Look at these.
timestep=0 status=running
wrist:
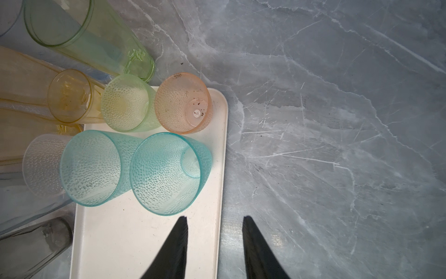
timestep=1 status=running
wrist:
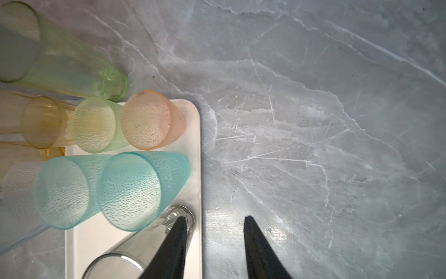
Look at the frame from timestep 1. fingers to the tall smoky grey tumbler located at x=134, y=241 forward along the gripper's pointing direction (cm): 3.7
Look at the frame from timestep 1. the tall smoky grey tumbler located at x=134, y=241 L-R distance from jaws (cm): left by 8.3
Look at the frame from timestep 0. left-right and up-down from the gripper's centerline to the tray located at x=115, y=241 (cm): left by 18.5, down by 20.7
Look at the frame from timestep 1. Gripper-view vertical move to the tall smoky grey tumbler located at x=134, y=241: down
